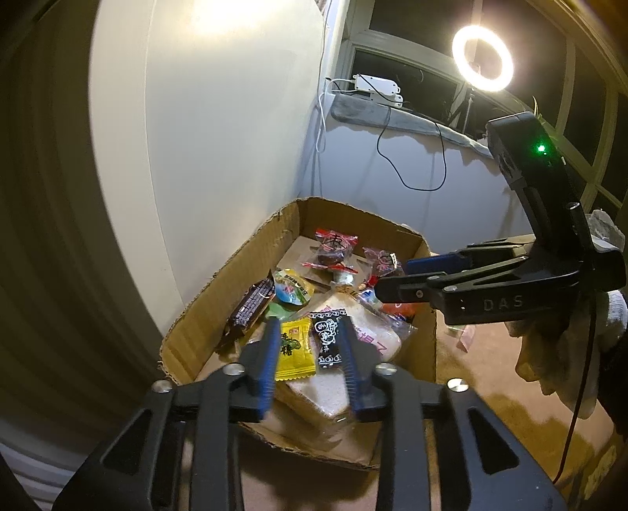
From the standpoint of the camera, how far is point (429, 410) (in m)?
0.060

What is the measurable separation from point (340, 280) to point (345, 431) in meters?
0.155

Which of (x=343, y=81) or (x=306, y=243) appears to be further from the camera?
(x=343, y=81)

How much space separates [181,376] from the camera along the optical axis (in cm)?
13.0

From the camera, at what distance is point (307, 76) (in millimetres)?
398

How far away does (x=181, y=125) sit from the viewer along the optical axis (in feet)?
0.376

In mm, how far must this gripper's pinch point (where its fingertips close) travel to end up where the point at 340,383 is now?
51

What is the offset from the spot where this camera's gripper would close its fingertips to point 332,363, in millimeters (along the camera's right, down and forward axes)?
(15, 33, 18)

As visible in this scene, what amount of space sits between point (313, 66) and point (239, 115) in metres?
0.367

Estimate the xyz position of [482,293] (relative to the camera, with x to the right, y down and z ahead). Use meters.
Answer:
(0.080, 0.015, 0.089)

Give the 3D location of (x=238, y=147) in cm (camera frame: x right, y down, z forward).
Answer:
(-7.0, -11.0, 21.3)

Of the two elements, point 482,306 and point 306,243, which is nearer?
point 482,306

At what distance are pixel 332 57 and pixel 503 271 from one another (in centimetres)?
79.5

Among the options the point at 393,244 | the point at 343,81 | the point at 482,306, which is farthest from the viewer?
the point at 343,81

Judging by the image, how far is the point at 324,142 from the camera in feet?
2.111

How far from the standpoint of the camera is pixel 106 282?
0.093m

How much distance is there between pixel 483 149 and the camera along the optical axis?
21.30 inches

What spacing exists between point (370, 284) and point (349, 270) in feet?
0.085

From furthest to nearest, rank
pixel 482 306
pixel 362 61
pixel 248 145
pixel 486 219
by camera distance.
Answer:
1. pixel 362 61
2. pixel 486 219
3. pixel 248 145
4. pixel 482 306

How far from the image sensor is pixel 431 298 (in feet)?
0.440

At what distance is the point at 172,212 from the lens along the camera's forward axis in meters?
0.136

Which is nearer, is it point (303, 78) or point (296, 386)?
point (296, 386)

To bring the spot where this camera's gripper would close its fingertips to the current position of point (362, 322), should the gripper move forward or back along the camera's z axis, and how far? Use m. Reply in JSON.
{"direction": "forward", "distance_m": 0.057}

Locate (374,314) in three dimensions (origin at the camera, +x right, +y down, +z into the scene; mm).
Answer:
(56, 47, 200)

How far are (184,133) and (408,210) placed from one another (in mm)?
734

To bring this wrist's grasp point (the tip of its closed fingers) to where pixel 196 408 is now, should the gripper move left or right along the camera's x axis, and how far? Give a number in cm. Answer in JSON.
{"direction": "left", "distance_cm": 3.7}

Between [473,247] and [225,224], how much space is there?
9.33 inches
